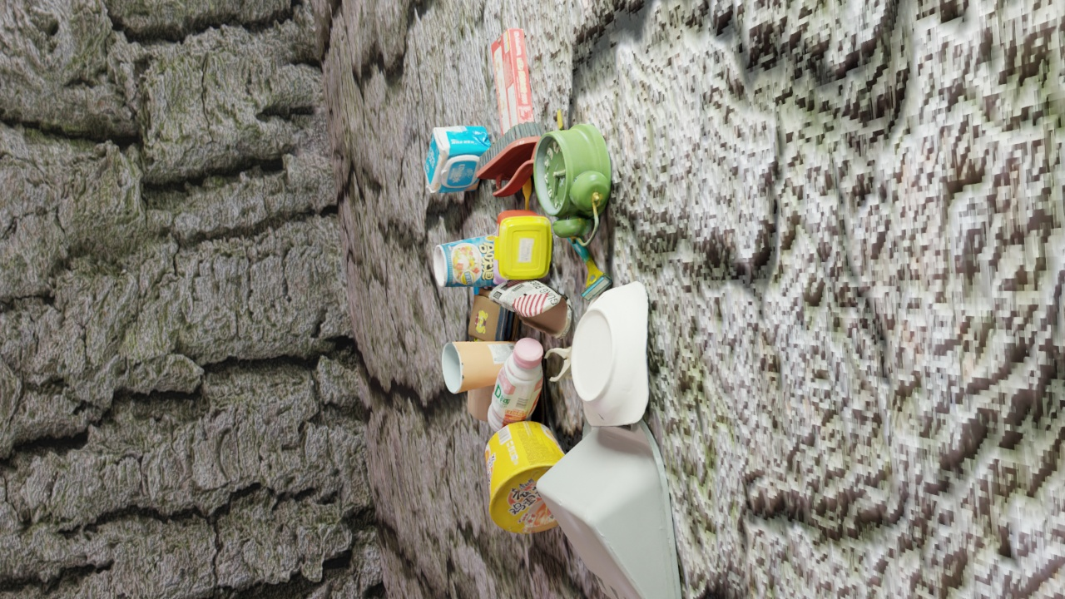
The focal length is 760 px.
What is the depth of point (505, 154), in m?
1.043
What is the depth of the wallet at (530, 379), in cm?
120.0
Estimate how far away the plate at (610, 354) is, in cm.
89.4
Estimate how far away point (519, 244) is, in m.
1.051
